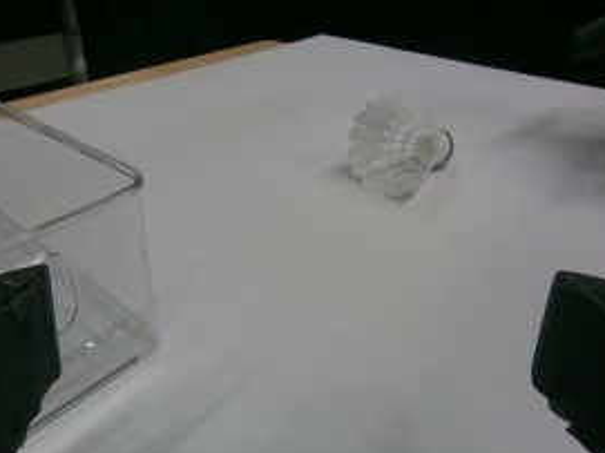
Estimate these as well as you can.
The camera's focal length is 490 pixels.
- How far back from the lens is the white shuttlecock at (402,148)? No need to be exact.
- approx. 0.32 meters
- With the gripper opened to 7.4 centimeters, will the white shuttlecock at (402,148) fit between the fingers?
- yes
